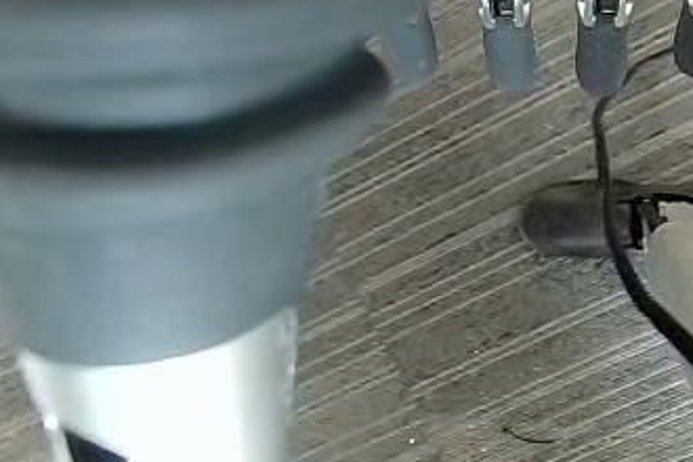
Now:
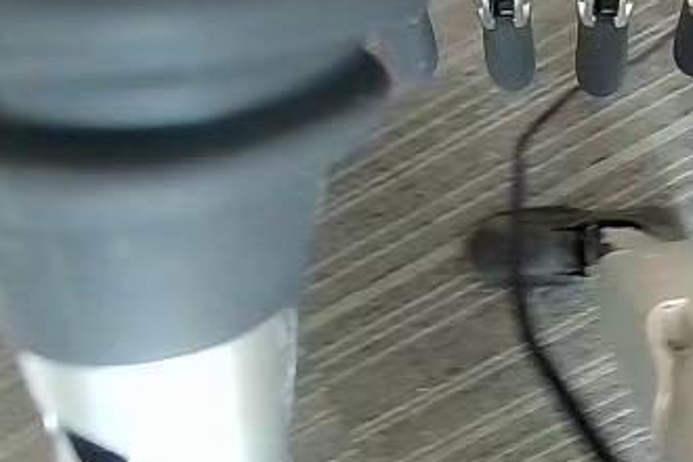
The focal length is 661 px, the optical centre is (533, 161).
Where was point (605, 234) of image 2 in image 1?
[661, 207]
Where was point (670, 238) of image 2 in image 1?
out of view
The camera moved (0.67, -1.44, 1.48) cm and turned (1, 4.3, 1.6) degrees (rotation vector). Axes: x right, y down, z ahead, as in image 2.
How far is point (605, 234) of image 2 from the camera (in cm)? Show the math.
In image 1: (661, 207)
Lens distortion: small
Corrected for the turn = (661, 207) rotated by (-1, -4.3, -1.6) degrees = (612, 215)
Parallax in y = 215 - 234 = -19 px
Pixels from centre = 215 - 161 = 54 px
Depth = (focal length · move down - pixels from centre · move ahead) / parallax = (661 · (-1.44) - 54 · 1.48) / (-19) = (-951.84 - 79.92) / (-19) = -1031.76 / (-19) = 54.3 cm
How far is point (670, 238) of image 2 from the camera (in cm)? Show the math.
In image 1: out of view, so can't triangulate
Depth by eye ≈ 56.9 cm
